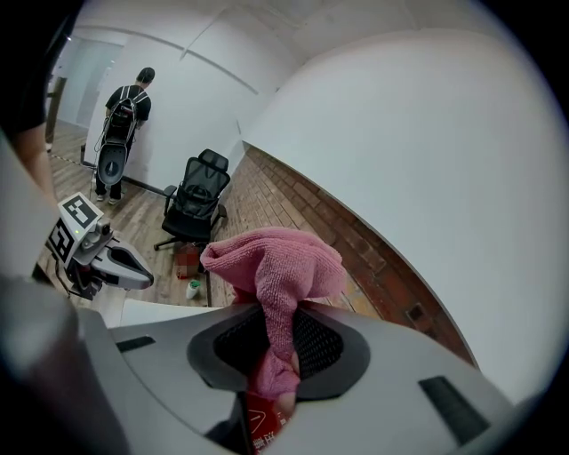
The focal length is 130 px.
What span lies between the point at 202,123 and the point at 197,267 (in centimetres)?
179.7

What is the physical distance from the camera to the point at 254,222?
90.2cm

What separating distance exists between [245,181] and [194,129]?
3.710 feet

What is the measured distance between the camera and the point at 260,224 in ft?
2.753

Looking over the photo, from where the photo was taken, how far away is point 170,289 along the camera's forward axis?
958 mm

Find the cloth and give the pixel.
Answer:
(276, 267)

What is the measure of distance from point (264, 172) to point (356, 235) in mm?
892

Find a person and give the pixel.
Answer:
[145,107]

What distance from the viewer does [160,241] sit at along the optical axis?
1204 mm

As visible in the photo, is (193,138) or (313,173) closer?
(313,173)

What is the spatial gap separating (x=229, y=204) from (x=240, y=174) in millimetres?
405

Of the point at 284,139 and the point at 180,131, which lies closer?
the point at 284,139

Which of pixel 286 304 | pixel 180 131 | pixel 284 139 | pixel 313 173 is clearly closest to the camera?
pixel 286 304

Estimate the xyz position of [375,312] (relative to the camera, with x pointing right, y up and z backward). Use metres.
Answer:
(0.258, -0.235, -0.306)

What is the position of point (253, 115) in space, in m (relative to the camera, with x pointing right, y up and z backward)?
(-0.427, 1.570, -1.476)

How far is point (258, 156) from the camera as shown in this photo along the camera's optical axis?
1.274 metres

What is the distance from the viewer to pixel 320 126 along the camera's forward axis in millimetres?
504

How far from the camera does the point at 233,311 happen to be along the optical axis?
0.252 feet

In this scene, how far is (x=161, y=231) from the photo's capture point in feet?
4.238
